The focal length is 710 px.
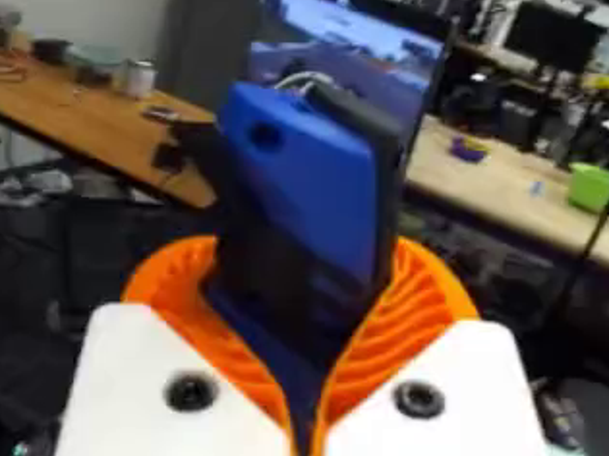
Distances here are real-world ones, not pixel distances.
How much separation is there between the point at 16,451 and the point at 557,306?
82.27 inches

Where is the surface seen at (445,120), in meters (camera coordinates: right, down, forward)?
(0.607, -0.465, 3.056)

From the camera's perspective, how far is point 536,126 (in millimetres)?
5011

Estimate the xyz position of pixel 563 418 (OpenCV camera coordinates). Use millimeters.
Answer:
(396, 291, 1113)

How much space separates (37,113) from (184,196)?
46.8 centimetres

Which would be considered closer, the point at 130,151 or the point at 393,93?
the point at 393,93

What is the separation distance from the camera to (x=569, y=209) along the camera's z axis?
2400 mm

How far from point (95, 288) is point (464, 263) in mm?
2313

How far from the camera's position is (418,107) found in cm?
140.5

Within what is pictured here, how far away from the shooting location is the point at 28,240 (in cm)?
256.1

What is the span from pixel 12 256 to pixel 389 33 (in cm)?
164.4

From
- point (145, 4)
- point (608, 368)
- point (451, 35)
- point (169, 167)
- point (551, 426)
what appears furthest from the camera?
point (145, 4)

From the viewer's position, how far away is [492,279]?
9.835ft

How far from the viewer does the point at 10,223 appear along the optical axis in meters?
2.609

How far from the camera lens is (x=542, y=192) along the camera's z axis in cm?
249.0

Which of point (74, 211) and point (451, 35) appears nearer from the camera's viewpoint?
point (74, 211)

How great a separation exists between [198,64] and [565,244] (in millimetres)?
1828

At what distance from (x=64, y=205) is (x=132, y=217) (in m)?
0.107

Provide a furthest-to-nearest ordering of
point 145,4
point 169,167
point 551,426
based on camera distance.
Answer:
point 145,4, point 169,167, point 551,426

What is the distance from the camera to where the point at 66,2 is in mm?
2599

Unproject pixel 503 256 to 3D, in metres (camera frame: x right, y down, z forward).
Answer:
(0.900, 0.125, 3.246)

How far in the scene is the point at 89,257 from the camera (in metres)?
1.006

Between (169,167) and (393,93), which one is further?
(169,167)
